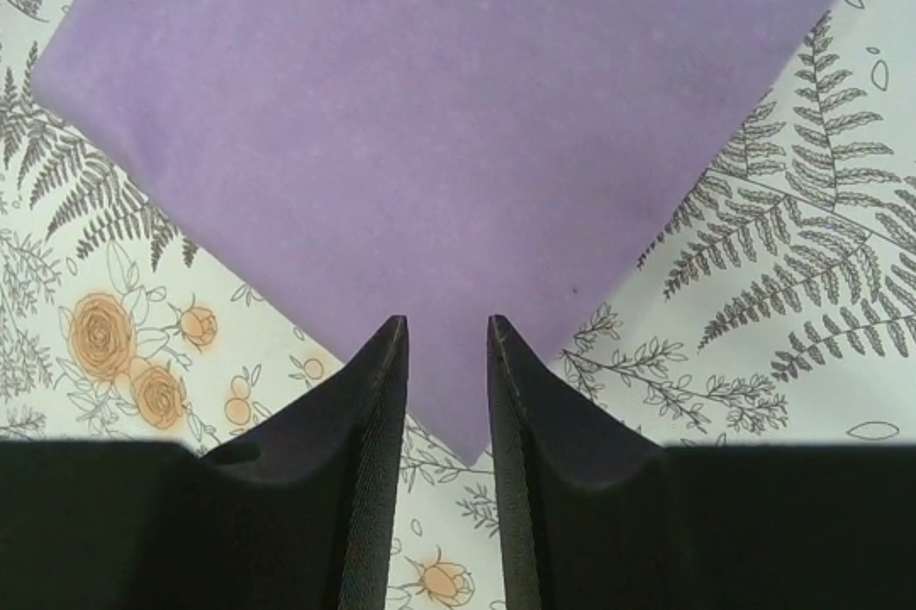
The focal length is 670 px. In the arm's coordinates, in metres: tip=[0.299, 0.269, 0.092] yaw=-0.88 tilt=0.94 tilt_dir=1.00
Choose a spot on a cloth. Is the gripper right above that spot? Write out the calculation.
Cloth: pixel (426, 72)
Going straight down, the gripper lands at: (530, 305)
Offset right in the image ≈ -0.034 m
Offset up in the image ≈ 0.078 m
Image right, in the arm's axes = (cos(yaw), sin(yaw)) = (cos(-0.88), sin(-0.88)) = (0.637, -0.771)
Image up, in the arm's axes = (-sin(yaw), cos(yaw)) = (0.771, 0.637)
Move = offset right · image right + offset up · image up = -0.034 · (0.637, -0.771) + 0.078 · (0.771, 0.637) = (0.038, 0.076) m
Target = tip + move = (0.299, 0.269) + (0.038, 0.076) = (0.337, 0.345) m
Length of the move = √(0.038² + 0.076²) = 0.085 m
Lined up (within 0.02 m)? 0.085 ≥ 0.02, so no
